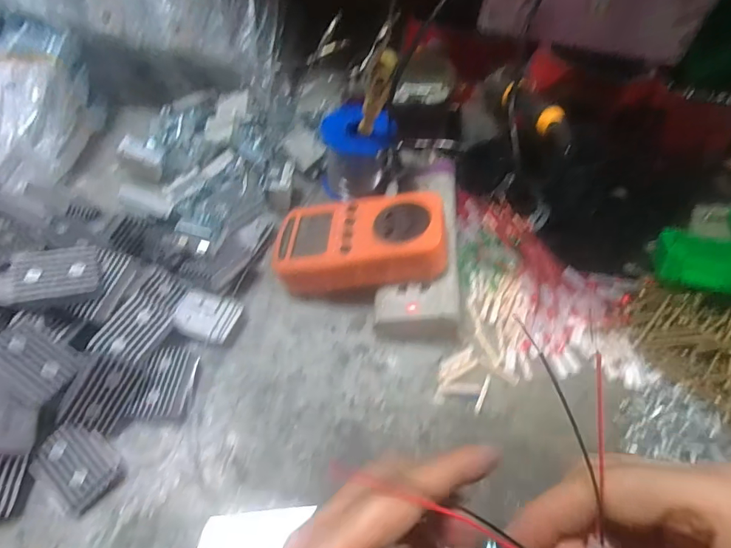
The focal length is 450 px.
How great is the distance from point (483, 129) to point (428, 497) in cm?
40.9

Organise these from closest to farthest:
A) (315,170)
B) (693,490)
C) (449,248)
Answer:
(693,490) < (449,248) < (315,170)

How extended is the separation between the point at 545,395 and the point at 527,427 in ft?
0.094

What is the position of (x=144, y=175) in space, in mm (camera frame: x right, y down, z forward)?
(-212, -95, 436)

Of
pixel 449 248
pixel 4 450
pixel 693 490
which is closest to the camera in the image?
pixel 693 490

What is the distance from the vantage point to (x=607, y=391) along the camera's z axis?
0.317 m

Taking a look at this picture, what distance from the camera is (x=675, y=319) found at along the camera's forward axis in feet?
1.126

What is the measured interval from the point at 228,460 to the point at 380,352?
12.4 cm

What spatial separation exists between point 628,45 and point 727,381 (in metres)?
0.317

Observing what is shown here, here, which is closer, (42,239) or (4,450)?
(4,450)

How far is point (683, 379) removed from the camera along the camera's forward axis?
32.1 centimetres

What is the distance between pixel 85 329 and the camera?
30.2 cm

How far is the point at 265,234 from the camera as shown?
38.1 cm

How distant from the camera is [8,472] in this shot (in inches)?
10.12

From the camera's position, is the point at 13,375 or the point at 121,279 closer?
the point at 13,375

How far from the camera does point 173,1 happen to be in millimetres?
399

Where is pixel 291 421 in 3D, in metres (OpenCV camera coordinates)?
(-0.049, 0.098, 0.299)

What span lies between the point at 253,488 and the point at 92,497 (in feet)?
0.294

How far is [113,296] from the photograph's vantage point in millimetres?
300

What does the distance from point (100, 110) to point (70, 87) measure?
0.146 ft

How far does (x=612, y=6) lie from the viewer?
16.37 inches

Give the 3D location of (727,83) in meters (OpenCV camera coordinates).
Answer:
(0.383, -0.201, 0.470)

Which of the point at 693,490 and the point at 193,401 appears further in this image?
the point at 193,401
